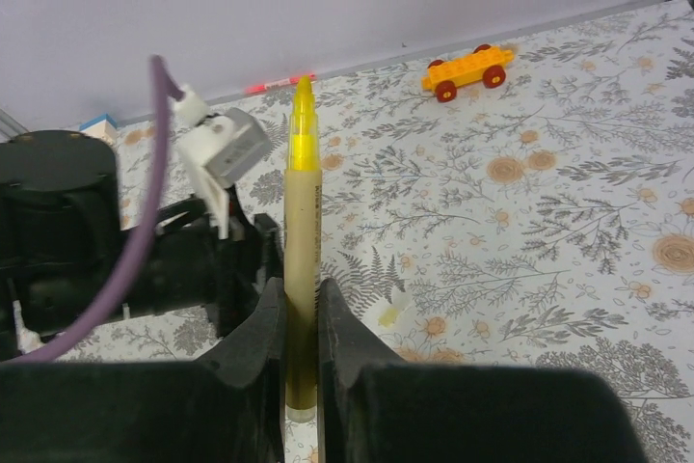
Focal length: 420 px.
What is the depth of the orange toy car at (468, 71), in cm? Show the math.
Real span ≈ 12.2 cm
Edges: (421, 86), (512, 59)
Span in pixels = sqrt((512 - 421)^2 + (86 - 59)^2) = 95 px
Depth = focal length * real span / span in pixels = 420 * 12.2 / 95 = 53.9 cm
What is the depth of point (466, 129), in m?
0.540
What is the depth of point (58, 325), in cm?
23.0
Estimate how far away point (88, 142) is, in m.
0.213
